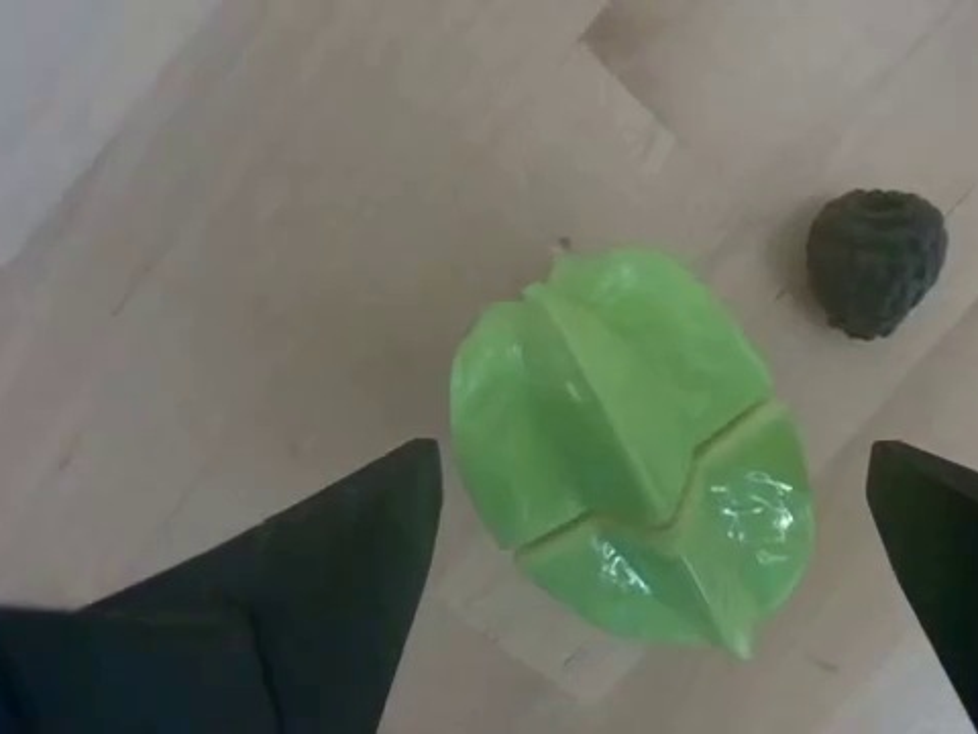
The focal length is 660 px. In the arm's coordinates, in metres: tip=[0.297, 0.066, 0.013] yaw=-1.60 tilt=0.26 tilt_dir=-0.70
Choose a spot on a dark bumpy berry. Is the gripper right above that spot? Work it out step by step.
Dark bumpy berry: at (877, 243)
Where the gripper would land: (643, 474)
Gap right in the picture ≈ 0.044 m
Gap up in the picture ≈ 0.038 m
Picture right, in the arm's axes = (cos(yaw), sin(yaw)) = (cos(-1.60), sin(-1.60)) = (-0.029, -1.000)
Picture up, in the arm's axes = (-sin(yaw), cos(yaw)) = (1.000, -0.029)
Move = gap right * picture right + gap up * picture up = 0.044 * (-0.029, -1.000) + 0.038 * (1.000, -0.029) = (0.037, -0.045) m
Target = tip + move = (0.297, 0.066) + (0.037, -0.045) = (0.334, 0.021) m
Length of the move = sqrt(0.037^2 + (-0.045)^2) = 0.058 m
Lined up (within 0.02 m)? 0.058 >= 0.02, so no
